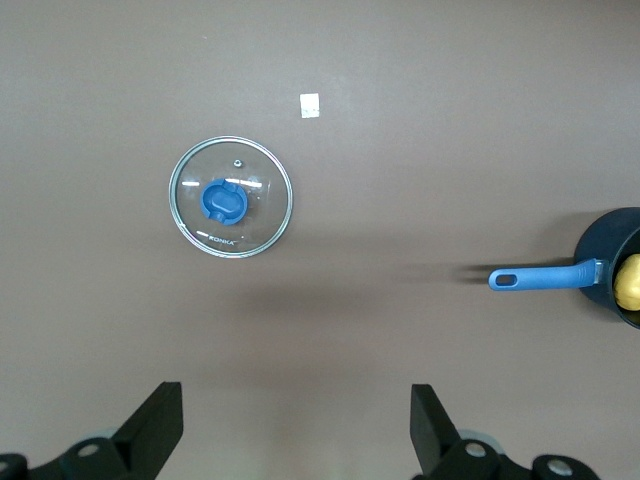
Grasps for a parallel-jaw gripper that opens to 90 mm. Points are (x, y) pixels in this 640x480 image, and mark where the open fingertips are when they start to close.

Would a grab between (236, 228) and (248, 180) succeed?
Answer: Yes

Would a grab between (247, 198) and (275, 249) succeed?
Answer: No

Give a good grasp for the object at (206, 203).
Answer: [[212, 173], [244, 225]]

